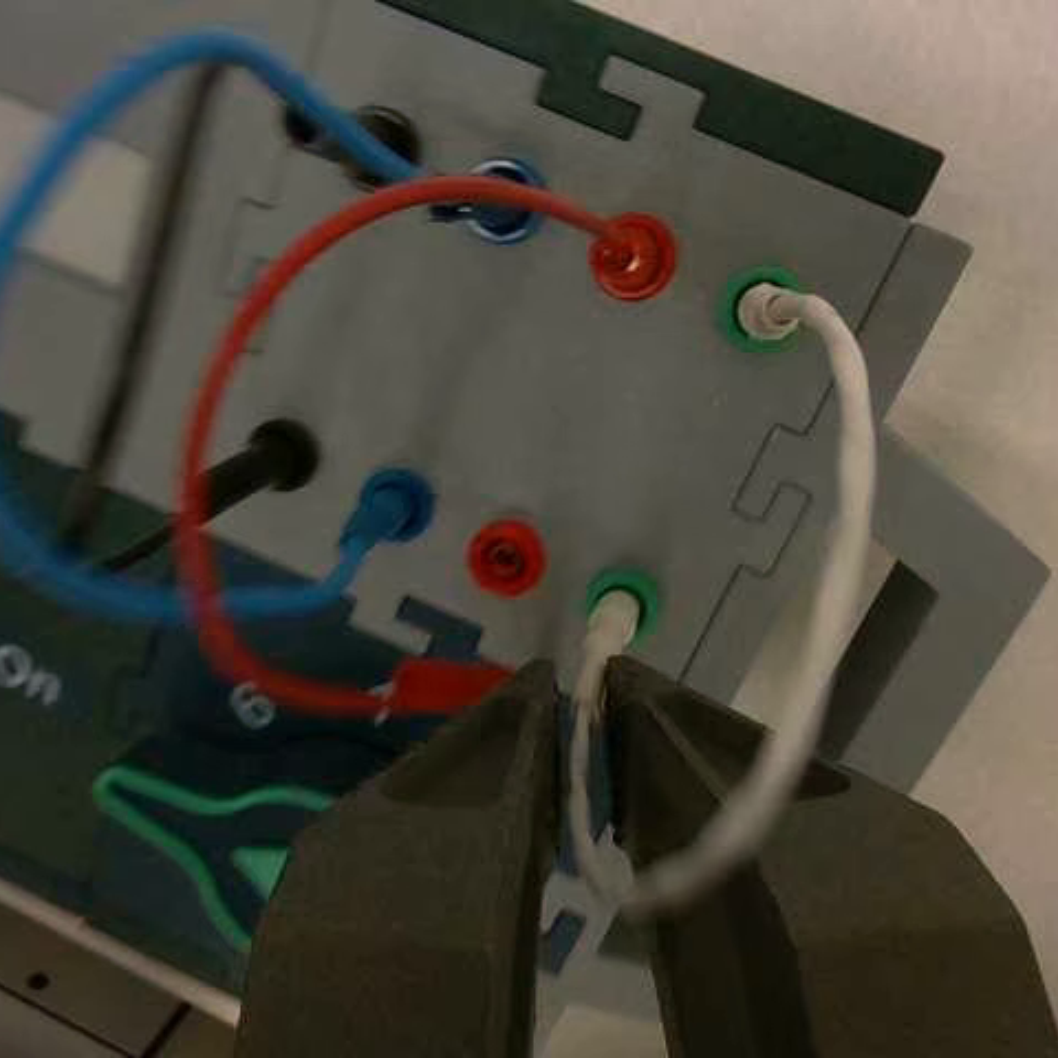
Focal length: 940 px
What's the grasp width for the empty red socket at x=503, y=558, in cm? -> 1.4 centimeters
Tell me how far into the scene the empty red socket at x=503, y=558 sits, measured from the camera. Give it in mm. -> 163 millimeters
